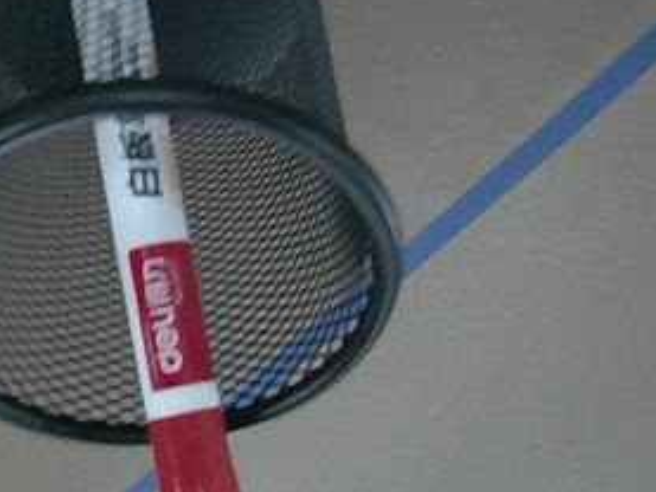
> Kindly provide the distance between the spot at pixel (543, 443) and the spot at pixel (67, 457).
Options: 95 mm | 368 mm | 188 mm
188 mm
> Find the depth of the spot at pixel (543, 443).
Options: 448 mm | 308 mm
448 mm
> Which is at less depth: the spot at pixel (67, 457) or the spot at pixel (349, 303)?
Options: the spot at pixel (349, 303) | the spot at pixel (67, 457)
the spot at pixel (349, 303)
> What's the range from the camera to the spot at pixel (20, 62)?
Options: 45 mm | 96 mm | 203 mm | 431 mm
203 mm
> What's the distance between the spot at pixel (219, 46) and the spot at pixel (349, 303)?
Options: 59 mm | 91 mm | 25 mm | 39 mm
59 mm
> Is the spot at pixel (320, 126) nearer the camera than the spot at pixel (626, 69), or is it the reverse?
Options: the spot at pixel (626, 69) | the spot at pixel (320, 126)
the spot at pixel (320, 126)
